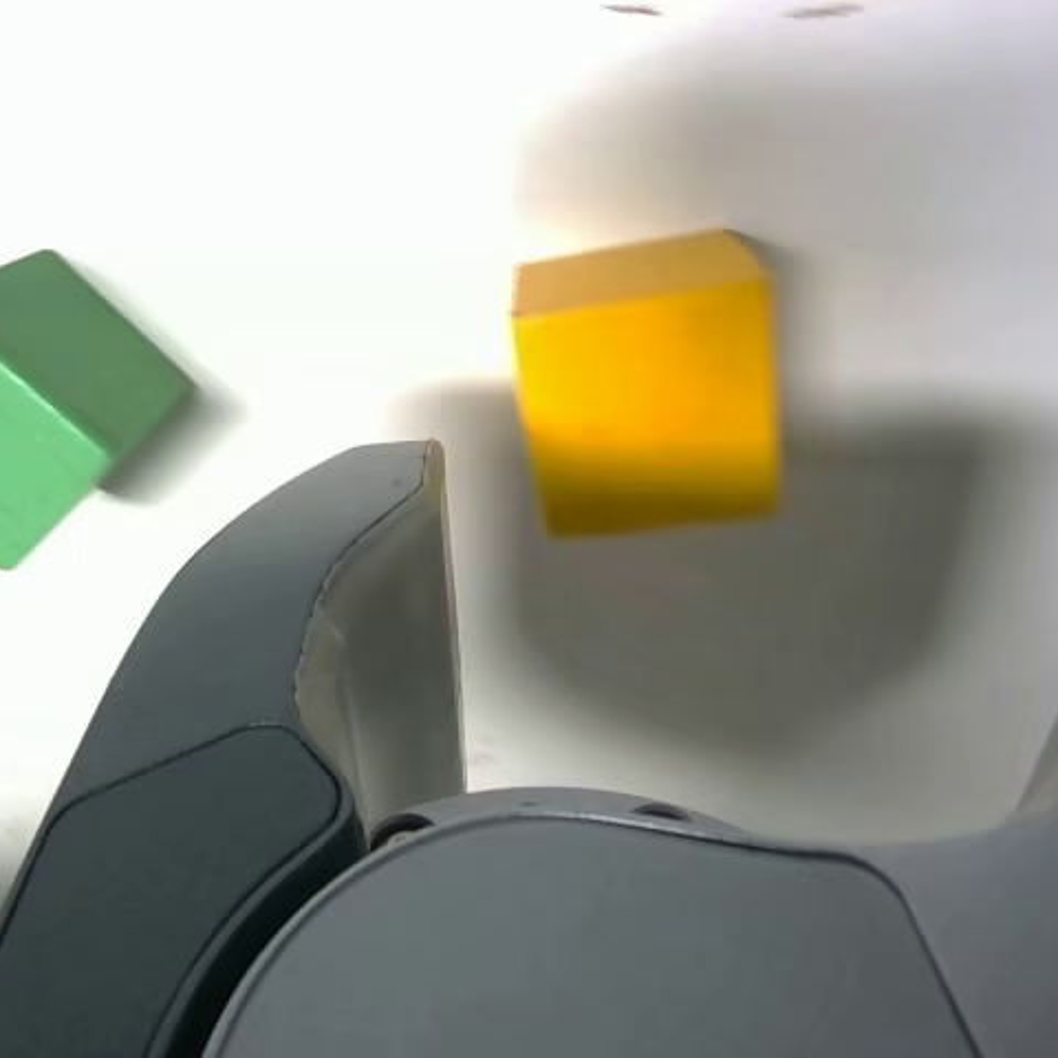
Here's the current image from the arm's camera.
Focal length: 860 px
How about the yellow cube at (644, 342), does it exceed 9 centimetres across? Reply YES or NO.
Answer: NO
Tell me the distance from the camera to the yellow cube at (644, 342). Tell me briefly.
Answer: That's 13.2 centimetres.
